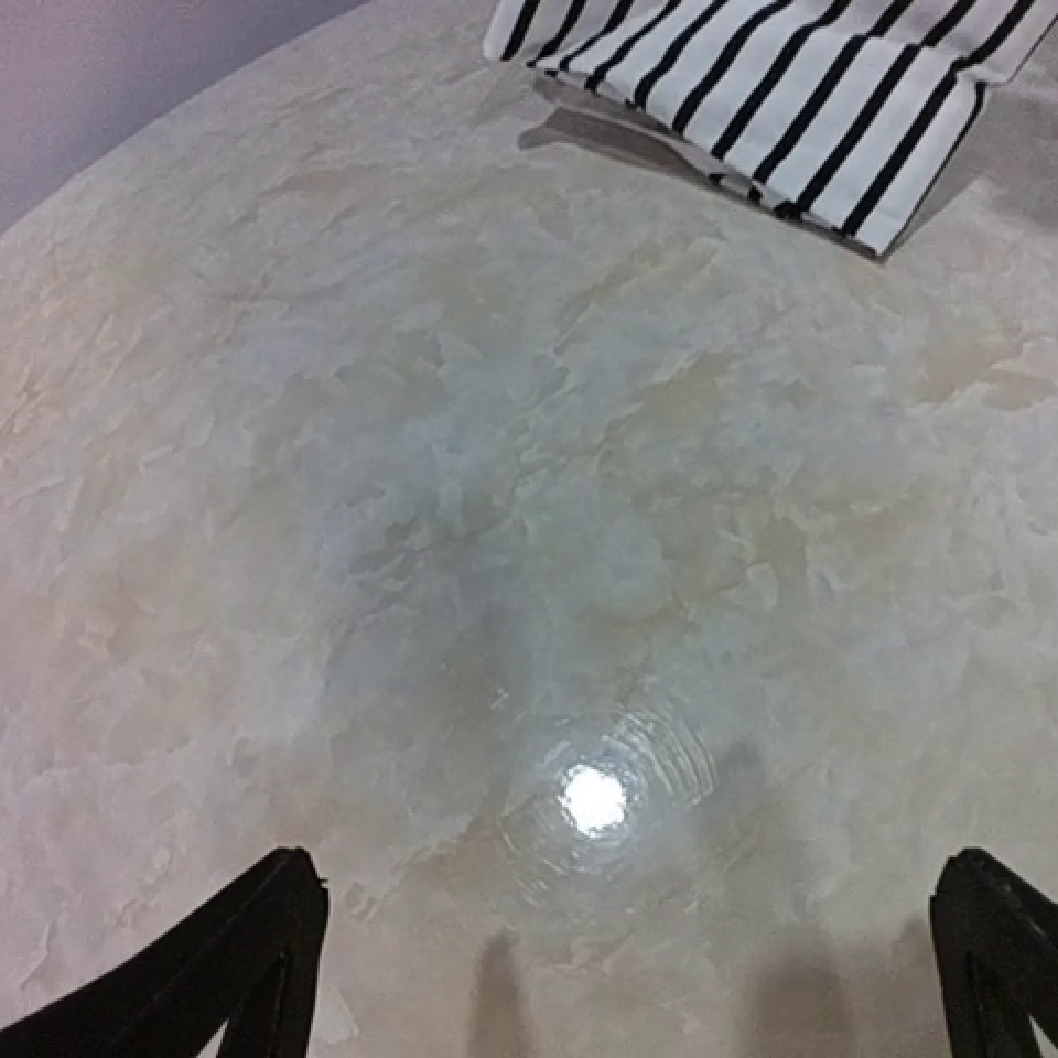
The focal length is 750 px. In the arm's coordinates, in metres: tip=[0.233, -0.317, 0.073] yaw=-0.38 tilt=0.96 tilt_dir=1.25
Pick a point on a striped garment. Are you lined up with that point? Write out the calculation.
Striped garment: pixel (818, 109)
Spot straight below the gripper: (649, 909)
Error right in the picture ≈ 0.066 m
Error up in the picture ≈ 0.248 m
Picture right, in the arm's axes = (cos(yaw), sin(yaw)) = (cos(-0.38), sin(-0.38)) = (0.929, -0.371)
Picture up, in the arm's axes = (-sin(yaw), cos(yaw)) = (0.371, 0.929)
Move = error right × picture right + error up × picture up = 0.066 × (0.929, -0.371) + 0.248 × (0.371, 0.929) = (0.153, 0.206) m
New position = tip + move = (0.233, -0.317) + (0.153, 0.206) = (0.386, -0.111) m
Length of the move = √(0.153² + 0.206²) = 0.257 m
Lined up (within 0.02 m)? 0.257 ≥ 0.02, so no
